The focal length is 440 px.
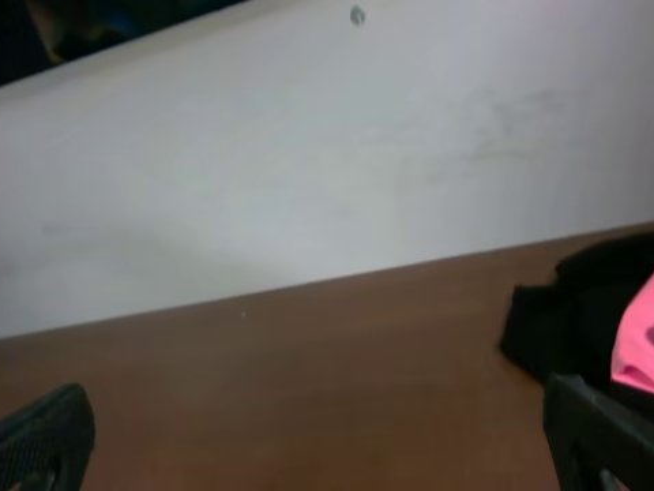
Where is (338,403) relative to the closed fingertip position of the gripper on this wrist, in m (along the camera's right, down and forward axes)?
(0.016, 0.111, 0.316)

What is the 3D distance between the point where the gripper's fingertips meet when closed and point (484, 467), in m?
0.28

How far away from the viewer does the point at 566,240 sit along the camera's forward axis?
59.9cm

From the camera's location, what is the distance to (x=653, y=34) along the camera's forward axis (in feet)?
1.69

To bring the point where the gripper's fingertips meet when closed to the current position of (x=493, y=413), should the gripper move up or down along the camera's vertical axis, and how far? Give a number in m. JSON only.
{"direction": "down", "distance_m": 0.099}

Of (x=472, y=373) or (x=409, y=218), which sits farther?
(x=409, y=218)

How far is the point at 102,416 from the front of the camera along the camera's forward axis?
47.5 cm

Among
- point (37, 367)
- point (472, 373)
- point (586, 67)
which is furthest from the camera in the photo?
point (37, 367)

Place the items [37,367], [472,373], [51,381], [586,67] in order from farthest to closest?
[37,367]
[51,381]
[586,67]
[472,373]

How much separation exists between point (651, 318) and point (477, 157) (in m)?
0.31

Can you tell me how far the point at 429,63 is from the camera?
546 millimetres

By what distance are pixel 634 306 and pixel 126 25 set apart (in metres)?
0.64

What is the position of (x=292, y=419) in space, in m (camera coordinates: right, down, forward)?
(-0.032, 0.160, 0.405)

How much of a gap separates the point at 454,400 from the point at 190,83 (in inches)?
19.42

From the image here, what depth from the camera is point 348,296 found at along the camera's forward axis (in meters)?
0.60

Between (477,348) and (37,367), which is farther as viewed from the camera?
(37,367)

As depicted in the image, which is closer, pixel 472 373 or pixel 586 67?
pixel 472 373

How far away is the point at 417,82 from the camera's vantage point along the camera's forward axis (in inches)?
21.84

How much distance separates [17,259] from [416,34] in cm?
70.3

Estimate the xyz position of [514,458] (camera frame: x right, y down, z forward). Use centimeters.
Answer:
(13.1, 15.0, 31.6)

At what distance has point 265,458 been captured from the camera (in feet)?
1.21

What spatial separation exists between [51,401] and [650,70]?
0.66 metres

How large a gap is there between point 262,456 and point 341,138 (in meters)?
0.39

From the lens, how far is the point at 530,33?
52.5 cm

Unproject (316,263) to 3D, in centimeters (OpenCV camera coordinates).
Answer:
(-1.6, 2.7, 65.8)

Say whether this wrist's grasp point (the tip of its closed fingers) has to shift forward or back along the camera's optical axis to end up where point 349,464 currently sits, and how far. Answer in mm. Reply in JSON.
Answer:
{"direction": "forward", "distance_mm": 249}

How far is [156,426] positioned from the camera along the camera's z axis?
43.9cm
